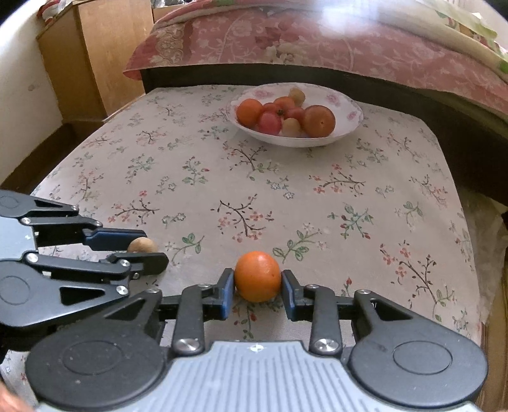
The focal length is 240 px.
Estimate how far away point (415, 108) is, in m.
0.32
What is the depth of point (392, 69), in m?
0.29
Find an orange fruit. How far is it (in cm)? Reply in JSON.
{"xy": [258, 276], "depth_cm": 13.0}
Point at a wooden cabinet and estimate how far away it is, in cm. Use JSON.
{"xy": [92, 57], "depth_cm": 52.5}
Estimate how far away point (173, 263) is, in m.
0.19
